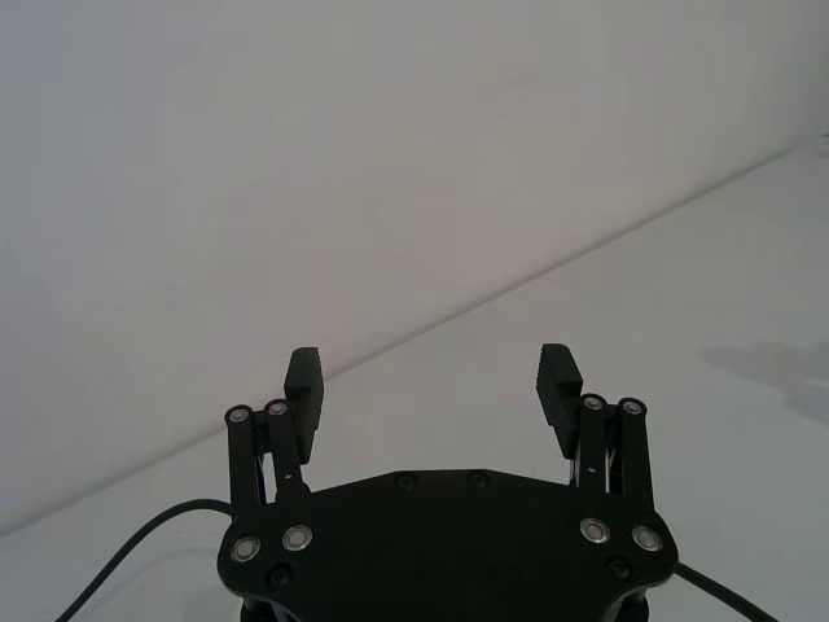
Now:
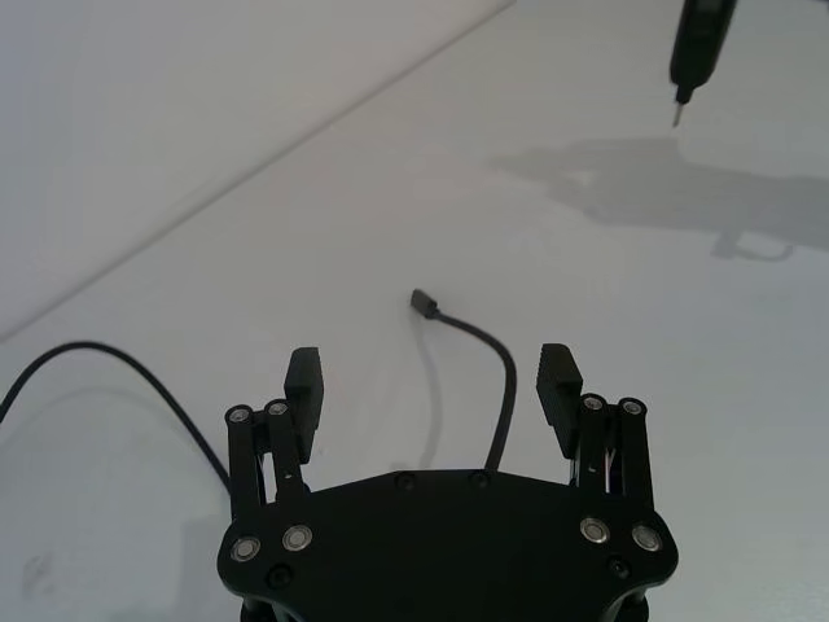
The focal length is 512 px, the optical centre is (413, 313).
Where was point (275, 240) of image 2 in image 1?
[432, 405]
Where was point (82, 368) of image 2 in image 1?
[210, 517]
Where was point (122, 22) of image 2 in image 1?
[333, 185]
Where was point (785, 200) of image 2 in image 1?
out of view
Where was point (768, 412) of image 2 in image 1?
out of view
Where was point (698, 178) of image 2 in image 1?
out of view
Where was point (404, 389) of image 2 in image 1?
out of view
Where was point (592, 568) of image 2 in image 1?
on the gripper
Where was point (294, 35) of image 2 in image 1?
[481, 206]
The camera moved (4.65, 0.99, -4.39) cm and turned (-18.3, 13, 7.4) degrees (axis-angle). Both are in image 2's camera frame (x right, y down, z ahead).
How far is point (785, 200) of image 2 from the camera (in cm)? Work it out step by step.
Same point in image 1: out of view, so can't triangulate
Depth by eye ≈ 43.5 cm
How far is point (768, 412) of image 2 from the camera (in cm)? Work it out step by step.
Same point in image 1: out of view, so can't triangulate
Depth by eye ≈ 32.3 cm
